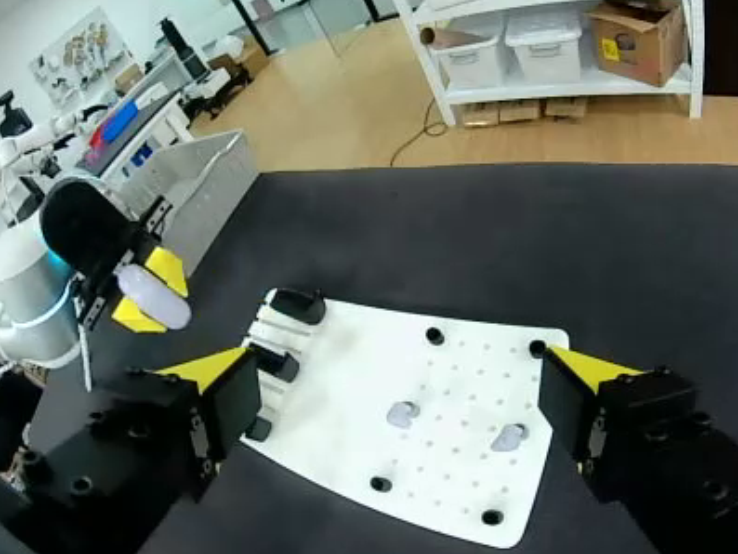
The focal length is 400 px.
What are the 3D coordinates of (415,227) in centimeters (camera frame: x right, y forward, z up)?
(4.6, 38.8, 4.9)

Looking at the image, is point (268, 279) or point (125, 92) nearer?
point (268, 279)

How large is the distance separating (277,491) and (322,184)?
0.371 metres

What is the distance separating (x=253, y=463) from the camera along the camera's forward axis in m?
0.311

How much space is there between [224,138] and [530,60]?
125.8 cm

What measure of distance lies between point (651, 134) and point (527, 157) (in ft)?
1.745

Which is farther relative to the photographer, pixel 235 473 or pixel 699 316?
pixel 235 473

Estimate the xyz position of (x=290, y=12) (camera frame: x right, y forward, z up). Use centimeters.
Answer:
(-91.8, 344.1, 276.1)

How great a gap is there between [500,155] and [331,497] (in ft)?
4.856

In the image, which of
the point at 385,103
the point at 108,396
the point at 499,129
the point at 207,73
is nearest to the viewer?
the point at 108,396

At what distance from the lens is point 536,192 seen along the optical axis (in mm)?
341

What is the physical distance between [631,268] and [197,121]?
4.234 meters

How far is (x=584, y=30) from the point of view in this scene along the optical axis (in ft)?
3.976

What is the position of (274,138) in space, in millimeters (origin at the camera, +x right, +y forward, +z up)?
(-654, 2475, 907)

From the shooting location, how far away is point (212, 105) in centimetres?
343.7

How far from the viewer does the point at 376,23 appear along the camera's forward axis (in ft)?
10.288

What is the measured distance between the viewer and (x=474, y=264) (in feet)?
1.086

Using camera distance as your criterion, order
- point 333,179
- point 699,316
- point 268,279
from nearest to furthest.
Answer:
point 699,316 < point 268,279 < point 333,179

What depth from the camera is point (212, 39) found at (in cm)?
403.6

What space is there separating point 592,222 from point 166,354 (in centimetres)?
49.9

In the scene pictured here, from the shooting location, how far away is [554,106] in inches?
55.70

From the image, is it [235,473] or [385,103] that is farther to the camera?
[385,103]

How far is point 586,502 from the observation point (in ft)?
0.618
